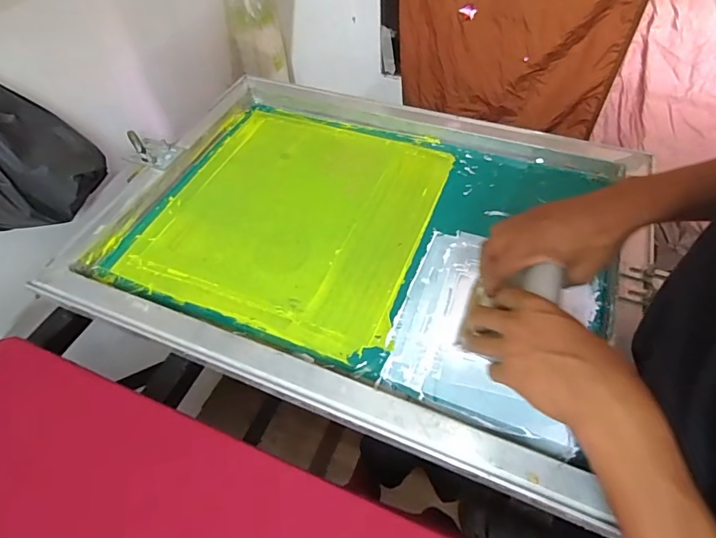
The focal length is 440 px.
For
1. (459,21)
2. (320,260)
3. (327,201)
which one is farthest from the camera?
(459,21)

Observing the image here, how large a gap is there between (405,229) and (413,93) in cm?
41.4

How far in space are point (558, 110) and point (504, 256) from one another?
0.487m

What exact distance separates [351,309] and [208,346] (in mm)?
154

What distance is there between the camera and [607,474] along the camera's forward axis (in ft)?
0.887

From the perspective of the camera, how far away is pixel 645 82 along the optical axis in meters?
0.626

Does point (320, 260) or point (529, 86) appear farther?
point (529, 86)

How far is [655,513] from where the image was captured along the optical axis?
0.804 feet

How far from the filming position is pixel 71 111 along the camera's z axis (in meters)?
0.656

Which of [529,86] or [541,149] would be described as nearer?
[541,149]

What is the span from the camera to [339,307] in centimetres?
50.4

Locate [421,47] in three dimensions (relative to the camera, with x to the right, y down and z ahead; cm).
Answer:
(11.8, -41.2, 76.9)

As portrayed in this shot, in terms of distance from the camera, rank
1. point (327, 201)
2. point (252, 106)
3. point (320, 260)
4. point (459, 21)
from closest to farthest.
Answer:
point (320, 260)
point (327, 201)
point (459, 21)
point (252, 106)

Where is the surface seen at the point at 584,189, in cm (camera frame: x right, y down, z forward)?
(31.0, -10.9, 57.5)

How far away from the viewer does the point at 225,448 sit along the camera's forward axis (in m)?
0.428

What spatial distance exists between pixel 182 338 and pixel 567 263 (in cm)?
38.6

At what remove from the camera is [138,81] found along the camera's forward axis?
0.759 m

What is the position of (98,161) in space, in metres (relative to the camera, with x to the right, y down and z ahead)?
(-0.356, -0.151, 0.610)

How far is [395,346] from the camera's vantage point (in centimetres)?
47.2

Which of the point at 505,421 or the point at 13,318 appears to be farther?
the point at 13,318

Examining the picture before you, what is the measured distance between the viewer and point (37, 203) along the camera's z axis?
56.8cm

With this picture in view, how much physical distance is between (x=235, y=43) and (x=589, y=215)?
2.668ft

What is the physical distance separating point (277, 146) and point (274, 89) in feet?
0.435
